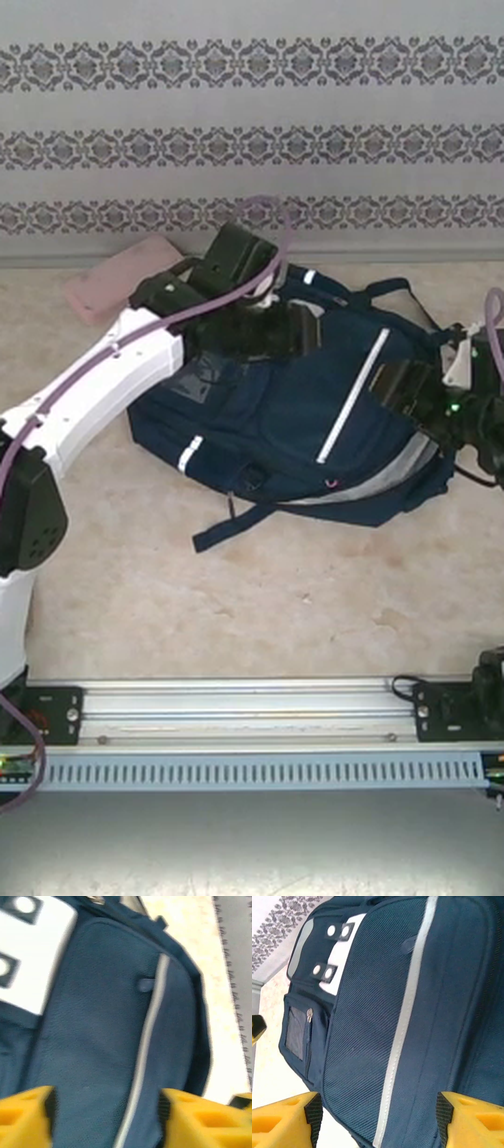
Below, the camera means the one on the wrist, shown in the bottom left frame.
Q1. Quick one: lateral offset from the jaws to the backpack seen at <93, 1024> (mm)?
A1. Left 13 mm.

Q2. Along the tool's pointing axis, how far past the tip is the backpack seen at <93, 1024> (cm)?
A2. 10.5 cm.

